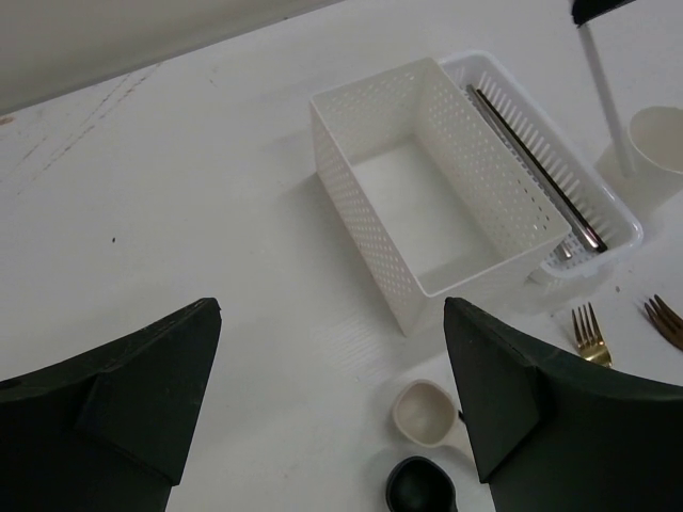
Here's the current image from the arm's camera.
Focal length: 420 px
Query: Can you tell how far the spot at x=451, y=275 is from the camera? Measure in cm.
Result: approx. 38.0 cm
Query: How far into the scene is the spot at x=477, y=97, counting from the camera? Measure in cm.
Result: approx. 47.2 cm
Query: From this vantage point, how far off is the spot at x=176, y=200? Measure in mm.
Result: approx. 418 mm
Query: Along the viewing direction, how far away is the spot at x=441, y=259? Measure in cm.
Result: approx. 38.7 cm
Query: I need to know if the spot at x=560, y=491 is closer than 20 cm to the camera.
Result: yes
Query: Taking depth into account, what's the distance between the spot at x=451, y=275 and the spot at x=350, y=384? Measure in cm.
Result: approx. 13.4 cm
